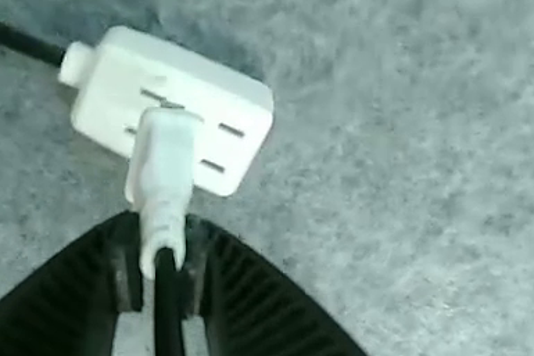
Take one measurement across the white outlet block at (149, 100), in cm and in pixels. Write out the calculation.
Actual size: about 5.7 cm
Endpoints: (60, 64), (260, 146)
Apparent size = sqrt((260 - 60)^2 + (146 - 64)^2) = 216 px
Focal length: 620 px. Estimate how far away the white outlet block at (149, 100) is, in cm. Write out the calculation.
Distance from the camera = focal length * actual size / apparent size = 620 * 5.7 / 216 = 16.4 cm
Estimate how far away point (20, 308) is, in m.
0.10
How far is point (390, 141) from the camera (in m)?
0.18
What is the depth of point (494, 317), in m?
0.21
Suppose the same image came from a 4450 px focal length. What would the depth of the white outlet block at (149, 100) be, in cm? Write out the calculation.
Distance from the camera = focal length * actual size / apparent size = 4450 * 5.7 / 216 = 117.4 cm
